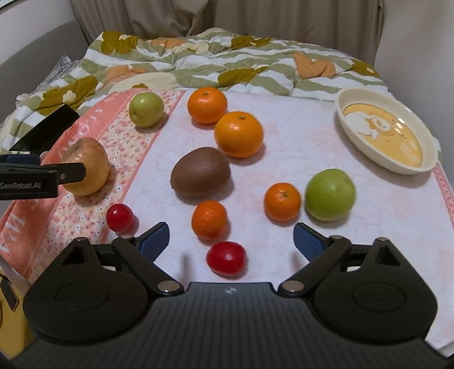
In terms of actual physical length, which is longer, the red cherry tomato at column 226, row 258 or the green fruit at column 330, row 194?
A: the green fruit
B: the red cherry tomato
=> A: the green fruit
Keeping the small mandarin where it is, which way must the green fruit at column 330, row 194 be moved to reach it, right or left?
A: left
B: right
=> A: left
In this wrist-camera shot, is the red cherry tomato at column 226, row 258 to the right or the left of the green fruit at column 330, row 194?
A: right
B: left
=> B: left
Which way does the red cherry tomato at column 226, row 258 have to go in the picture to reach the green fruit at column 330, row 194? Up or down?
A: up
B: down
=> A: up
Is the small mandarin too wide to fit between gripper fingers that open to 1.4 cm?
A: Yes
B: No
=> A: Yes
